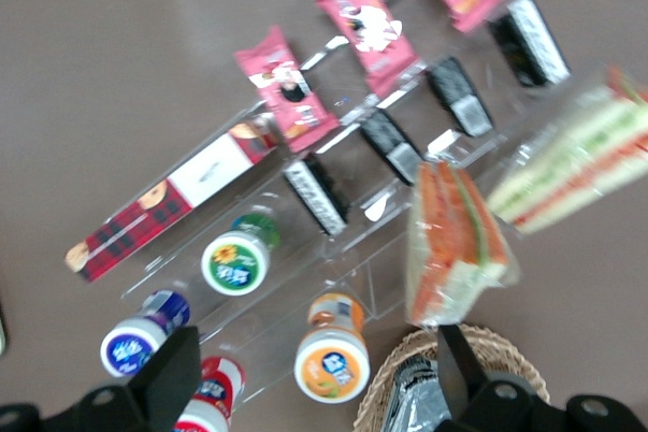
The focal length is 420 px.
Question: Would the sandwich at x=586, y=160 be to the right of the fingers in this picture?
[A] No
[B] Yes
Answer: [B] Yes

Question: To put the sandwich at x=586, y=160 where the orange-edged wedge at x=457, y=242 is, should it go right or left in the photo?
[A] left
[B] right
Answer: [A] left

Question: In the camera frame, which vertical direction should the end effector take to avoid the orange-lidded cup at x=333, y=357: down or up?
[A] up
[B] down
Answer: [A] up

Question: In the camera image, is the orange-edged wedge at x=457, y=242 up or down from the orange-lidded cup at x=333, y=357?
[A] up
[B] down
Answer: [A] up

